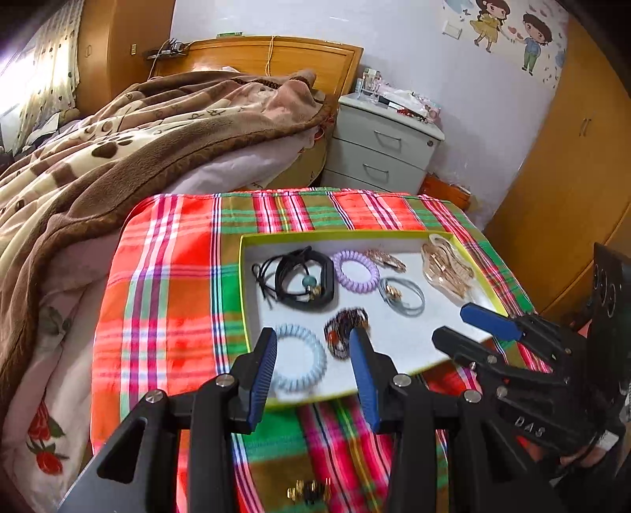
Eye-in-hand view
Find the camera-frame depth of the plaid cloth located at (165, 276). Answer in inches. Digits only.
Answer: 7.9
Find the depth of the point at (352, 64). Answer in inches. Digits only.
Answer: 32.8
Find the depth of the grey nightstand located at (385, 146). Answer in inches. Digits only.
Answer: 30.4
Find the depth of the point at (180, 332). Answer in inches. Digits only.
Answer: 6.8
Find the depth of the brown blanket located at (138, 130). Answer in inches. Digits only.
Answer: 20.1
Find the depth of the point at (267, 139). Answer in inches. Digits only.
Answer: 19.3
